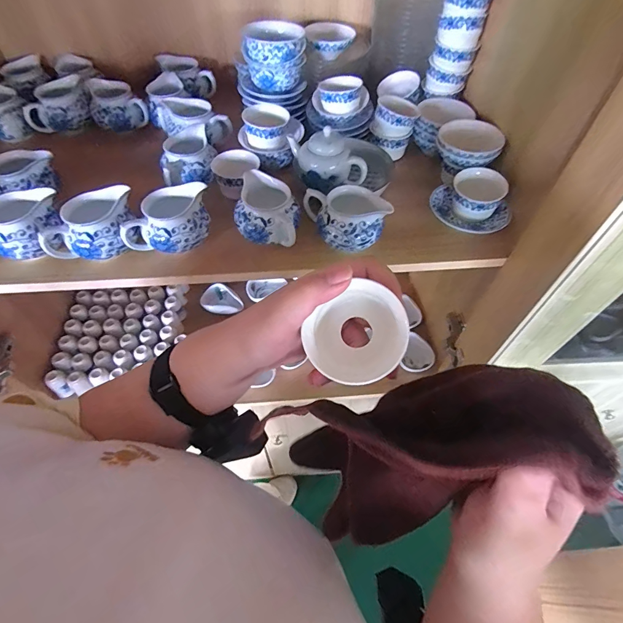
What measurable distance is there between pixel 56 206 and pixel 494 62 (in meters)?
0.607

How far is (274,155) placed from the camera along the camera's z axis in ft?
1.736

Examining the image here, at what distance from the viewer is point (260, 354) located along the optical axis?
24.8 cm

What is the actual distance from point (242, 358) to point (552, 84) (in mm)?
438

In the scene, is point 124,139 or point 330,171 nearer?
point 330,171

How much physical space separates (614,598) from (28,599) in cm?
41.4

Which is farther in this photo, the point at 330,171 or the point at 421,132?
the point at 421,132

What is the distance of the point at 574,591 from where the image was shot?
13.77 inches

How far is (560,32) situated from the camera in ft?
1.259

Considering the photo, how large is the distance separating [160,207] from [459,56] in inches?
18.71

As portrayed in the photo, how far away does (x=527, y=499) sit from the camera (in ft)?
0.545

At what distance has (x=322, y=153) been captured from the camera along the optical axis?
0.481 meters

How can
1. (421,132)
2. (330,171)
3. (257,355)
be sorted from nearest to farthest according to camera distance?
(257,355) < (330,171) < (421,132)

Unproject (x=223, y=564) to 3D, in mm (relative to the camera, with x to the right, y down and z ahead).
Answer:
(-48, 139, 204)

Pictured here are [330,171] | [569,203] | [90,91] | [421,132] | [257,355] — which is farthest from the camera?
[90,91]

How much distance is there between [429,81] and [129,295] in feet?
2.322

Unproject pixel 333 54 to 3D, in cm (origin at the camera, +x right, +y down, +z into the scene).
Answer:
(3.6, -41.3, 59.9)

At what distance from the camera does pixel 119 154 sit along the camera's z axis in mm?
624

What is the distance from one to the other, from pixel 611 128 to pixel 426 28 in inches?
15.77

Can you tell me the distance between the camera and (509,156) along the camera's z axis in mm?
493

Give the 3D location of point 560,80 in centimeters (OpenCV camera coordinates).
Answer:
(26.0, -24.1, 38.9)

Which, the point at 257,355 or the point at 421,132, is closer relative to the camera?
the point at 257,355

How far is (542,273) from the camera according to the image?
0.392 meters
